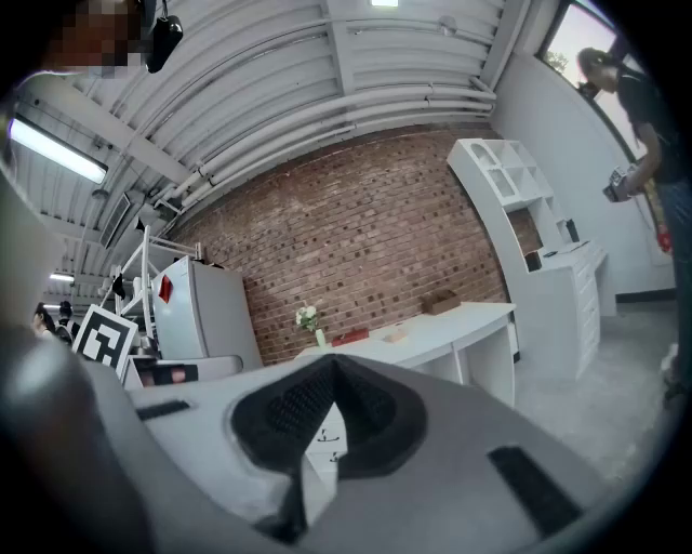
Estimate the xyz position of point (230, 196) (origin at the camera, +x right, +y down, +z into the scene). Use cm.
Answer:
(-116.8, -87.1, 147.5)

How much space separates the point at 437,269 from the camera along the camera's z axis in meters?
1.128

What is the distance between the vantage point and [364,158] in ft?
4.299

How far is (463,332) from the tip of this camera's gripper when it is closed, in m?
0.692

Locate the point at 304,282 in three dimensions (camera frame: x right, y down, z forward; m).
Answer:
(-0.271, 0.048, 1.259)

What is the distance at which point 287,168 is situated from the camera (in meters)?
1.409

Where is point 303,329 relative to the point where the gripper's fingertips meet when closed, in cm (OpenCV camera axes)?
(-27.0, 35.6, 111.4)

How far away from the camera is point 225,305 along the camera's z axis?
1017 mm

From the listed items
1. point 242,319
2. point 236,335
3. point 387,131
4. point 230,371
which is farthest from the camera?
point 387,131

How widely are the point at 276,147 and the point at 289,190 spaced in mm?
426

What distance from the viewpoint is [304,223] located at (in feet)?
4.303

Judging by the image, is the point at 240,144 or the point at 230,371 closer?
the point at 230,371

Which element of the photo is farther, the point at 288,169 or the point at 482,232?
the point at 288,169

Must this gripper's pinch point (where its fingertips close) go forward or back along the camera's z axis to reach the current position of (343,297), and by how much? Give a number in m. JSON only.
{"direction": "forward", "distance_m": 1.099}

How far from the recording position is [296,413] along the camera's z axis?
2.78 inches

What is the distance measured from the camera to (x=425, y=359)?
21.06 inches

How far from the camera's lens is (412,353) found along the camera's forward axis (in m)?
0.567

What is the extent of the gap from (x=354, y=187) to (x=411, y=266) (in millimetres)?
809

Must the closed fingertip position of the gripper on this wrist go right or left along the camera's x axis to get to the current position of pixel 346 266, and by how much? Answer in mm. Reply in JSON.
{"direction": "right", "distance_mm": 64}

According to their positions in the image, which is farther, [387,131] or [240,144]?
[387,131]

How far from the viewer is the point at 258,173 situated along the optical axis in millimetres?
1453

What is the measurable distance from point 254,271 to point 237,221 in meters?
0.572

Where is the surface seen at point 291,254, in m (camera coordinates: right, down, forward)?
(-0.388, -0.180, 1.298)

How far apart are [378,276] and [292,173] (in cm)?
125.5

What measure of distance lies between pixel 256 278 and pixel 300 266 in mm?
411

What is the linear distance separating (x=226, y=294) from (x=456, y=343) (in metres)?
1.390

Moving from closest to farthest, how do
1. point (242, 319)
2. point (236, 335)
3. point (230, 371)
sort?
point (230, 371) < point (236, 335) < point (242, 319)
